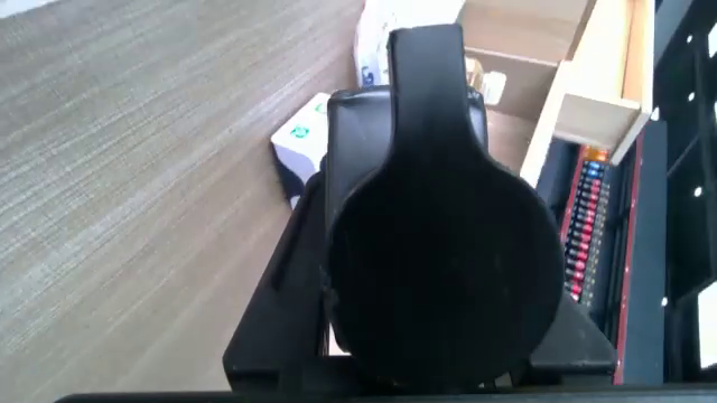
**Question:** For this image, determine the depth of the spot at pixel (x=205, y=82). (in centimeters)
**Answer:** 27.7 centimeters.

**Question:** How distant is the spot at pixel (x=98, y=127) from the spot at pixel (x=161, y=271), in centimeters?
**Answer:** 14.1 centimeters.

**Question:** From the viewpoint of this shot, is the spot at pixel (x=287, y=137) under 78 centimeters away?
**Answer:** Yes.

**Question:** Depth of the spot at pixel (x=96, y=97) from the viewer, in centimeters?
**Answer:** 21.5 centimeters.

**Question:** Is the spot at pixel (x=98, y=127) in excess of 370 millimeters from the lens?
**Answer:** No.

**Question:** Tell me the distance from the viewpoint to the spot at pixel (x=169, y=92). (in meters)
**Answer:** 0.255 meters.

